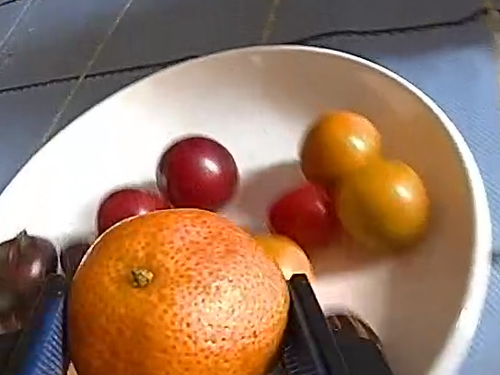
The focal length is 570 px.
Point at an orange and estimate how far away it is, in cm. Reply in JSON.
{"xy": [178, 306], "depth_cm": 10.0}
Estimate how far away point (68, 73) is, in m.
0.47
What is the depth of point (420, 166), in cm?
23.3
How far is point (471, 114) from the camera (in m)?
0.27
